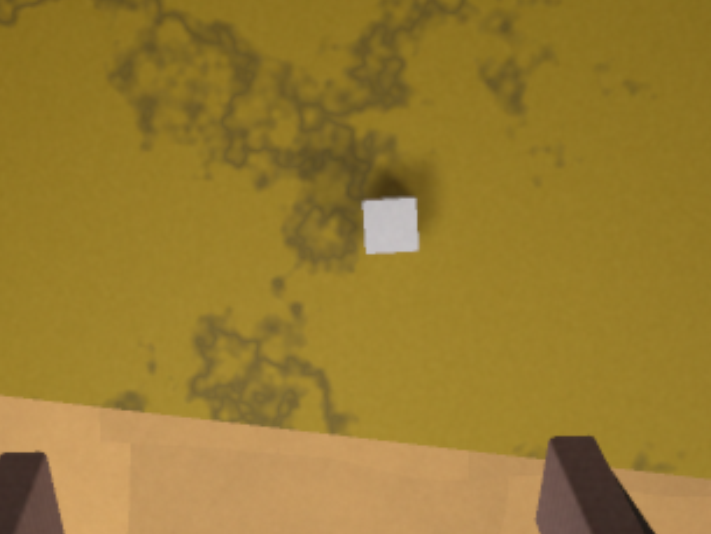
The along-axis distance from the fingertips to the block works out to 24 centimeters.
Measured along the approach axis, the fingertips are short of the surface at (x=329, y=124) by 28 centimeters.
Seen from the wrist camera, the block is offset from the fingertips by 4 centimeters to the right.
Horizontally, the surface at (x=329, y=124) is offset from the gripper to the right.
